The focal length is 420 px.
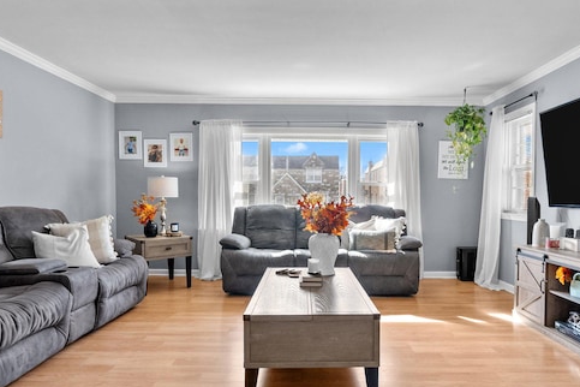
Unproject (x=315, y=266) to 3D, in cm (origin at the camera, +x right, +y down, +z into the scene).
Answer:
(19, 55, 314)

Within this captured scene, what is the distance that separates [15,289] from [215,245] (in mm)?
2733

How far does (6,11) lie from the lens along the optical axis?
3143 millimetres

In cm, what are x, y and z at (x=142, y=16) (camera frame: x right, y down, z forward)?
(-108, -129, 315)

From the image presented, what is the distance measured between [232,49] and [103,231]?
207 centimetres

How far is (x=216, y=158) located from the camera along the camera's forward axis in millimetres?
5562

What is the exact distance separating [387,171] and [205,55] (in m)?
2.85

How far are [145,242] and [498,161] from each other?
420 cm

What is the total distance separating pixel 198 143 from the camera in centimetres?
570

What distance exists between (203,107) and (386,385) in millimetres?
4410

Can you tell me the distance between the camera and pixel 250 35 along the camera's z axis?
136 inches

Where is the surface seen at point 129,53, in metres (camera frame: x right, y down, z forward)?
(-1.49, -1.29, 3.98)

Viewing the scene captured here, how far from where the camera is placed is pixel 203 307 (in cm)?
417

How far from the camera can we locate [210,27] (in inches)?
131

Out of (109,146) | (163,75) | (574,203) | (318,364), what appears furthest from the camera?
(109,146)

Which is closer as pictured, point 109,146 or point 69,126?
point 69,126

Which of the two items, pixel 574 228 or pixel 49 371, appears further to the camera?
pixel 574 228

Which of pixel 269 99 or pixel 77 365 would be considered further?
pixel 269 99

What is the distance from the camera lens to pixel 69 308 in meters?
2.98

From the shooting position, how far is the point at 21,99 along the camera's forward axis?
4046mm

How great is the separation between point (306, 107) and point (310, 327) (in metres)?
4.00

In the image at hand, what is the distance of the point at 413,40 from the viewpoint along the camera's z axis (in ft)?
11.4

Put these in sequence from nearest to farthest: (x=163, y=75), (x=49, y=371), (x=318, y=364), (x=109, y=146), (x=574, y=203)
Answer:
(x=318, y=364), (x=49, y=371), (x=574, y=203), (x=163, y=75), (x=109, y=146)
